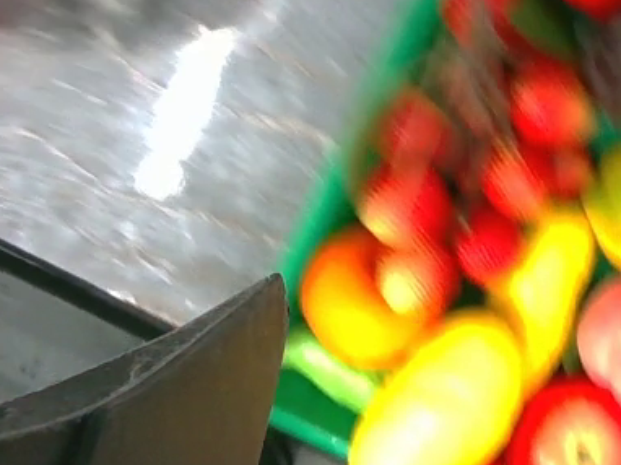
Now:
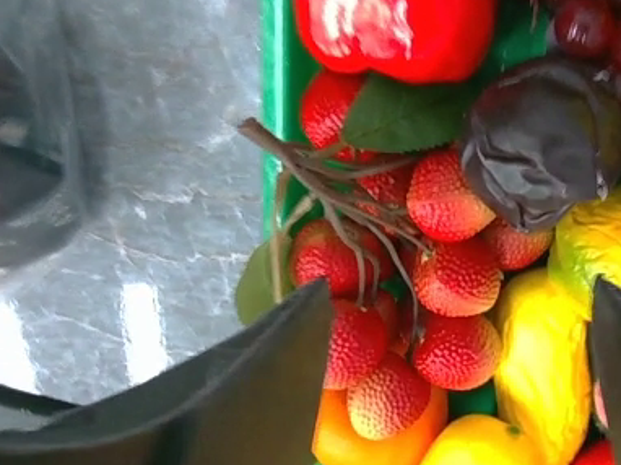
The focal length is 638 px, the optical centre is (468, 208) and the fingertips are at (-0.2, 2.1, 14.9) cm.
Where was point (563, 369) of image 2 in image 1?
[565, 297]
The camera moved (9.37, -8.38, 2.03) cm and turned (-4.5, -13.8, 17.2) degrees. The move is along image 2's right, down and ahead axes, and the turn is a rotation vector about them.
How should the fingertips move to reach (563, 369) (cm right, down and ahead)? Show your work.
Match in image 1: (565, 297)
Lens distortion: small
Without the rotation = (565, 297) rotated by (4.5, 13.8, -17.2) degrees = (745, 193)
Disparity in x = 745 - 563 = 182 px
Pixels from centre = 745 - 468 = 277 px
Depth = (focal length × move right - pixels from centre × move ahead) / disparity = (638 × 9.37 - 277 × 2.03) / 182 = (5978.06 - 562.31) / 182 = 5415.75 / 182 = 29.8 cm
Right of the camera = (x - centre x) × depth / focal length = (563 - 468) × 29.8 / 638 = 4.4 cm
Down from the camera = (y - centre y) × depth / focal length = (369 - 208) × 29.8 / 638 = 7.5 cm
Offset = (right, down, depth) - fingertips = (4.4, 7.5, 29.8) - (-0.2, 2.1, 14.9) = (4.6, 5.4, 14.9) cm
Between the fingers? no
